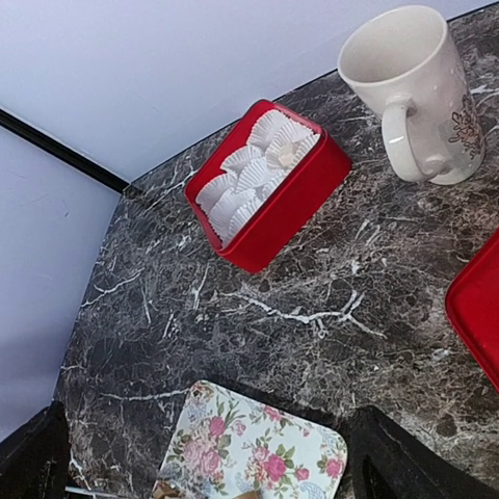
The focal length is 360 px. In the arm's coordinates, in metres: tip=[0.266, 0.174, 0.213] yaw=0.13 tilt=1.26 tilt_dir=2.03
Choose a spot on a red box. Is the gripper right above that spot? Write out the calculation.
Red box: at (324, 168)
Where the gripper would land: (412, 443)
Offset right in the picture ≈ 0.000 m
Offset up in the picture ≈ 0.273 m
Picture right, in the arm's axes = (cos(yaw), sin(yaw)) = (cos(0.13), sin(0.13)) = (0.992, 0.130)
Picture up, in the arm's axes = (-sin(yaw), cos(yaw)) = (-0.130, 0.992)
Move = offset right * picture right + offset up * picture up = 0.000 * (0.992, 0.130) + 0.273 * (-0.130, 0.992) = (-0.035, 0.271) m
Target = tip + move = (0.266, 0.174) + (-0.035, 0.271) = (0.231, 0.445) m
Distance to move = sqrt((-0.035)^2 + 0.271^2) = 0.273 m
Lined up (within 0.02 m)? 0.273 >= 0.02, so no
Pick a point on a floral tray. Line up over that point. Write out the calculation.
Floral tray: at (234, 446)
Where the gripper would land: (412, 443)
Offset right in the picture ≈ -0.179 m
Offset up in the picture ≈ 0.030 m
Picture right, in the arm's axes = (cos(yaw), sin(yaw)) = (cos(0.13), sin(0.13)) = (0.992, 0.130)
Picture up, in the arm's axes = (-sin(yaw), cos(yaw)) = (-0.130, 0.992)
Move = offset right * picture right + offset up * picture up = -0.179 * (0.992, 0.130) + 0.030 * (-0.130, 0.992) = (-0.181, 0.006) m
Target = tip + move = (0.266, 0.174) + (-0.181, 0.006) = (0.085, 0.180) m
Distance to move = sqrt((-0.181)^2 + 0.006^2) = 0.181 m
Lined up already (within 0.02 m)? 0.181 >= 0.02, so no
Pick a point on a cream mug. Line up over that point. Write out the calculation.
Cream mug: at (400, 62)
Where the gripper would land: (412, 443)
Offset right in the picture ≈ 0.125 m, ignoring height (the point only appears left of the landing spot because of the viewpoint)
Offset up in the picture ≈ 0.255 m
Picture right, in the arm's axes = (cos(yaw), sin(yaw)) = (cos(0.13), sin(0.13)) = (0.992, 0.130)
Picture up, in the arm's axes = (-sin(yaw), cos(yaw)) = (-0.130, 0.992)
Move = offset right * picture right + offset up * picture up = 0.125 * (0.992, 0.130) + 0.255 * (-0.130, 0.992) = (0.091, 0.269) m
Target = tip + move = (0.266, 0.174) + (0.091, 0.269) = (0.357, 0.443) m
Distance to move = sqrt(0.091^2 + 0.269^2) = 0.284 m
Lined up already (within 0.02 m)? 0.284 >= 0.02, so no
